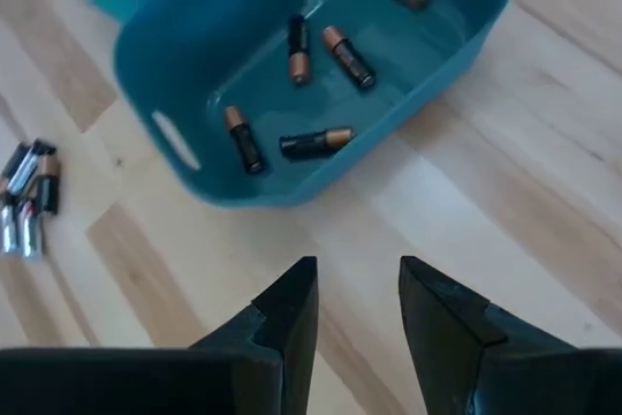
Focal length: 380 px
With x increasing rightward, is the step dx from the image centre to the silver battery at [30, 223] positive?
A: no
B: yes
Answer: A
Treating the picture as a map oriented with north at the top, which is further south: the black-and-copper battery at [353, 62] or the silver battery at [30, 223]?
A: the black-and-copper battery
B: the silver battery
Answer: B
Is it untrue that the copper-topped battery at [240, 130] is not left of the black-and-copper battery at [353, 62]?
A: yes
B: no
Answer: A
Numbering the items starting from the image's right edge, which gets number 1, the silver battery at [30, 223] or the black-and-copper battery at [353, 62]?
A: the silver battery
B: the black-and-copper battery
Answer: B
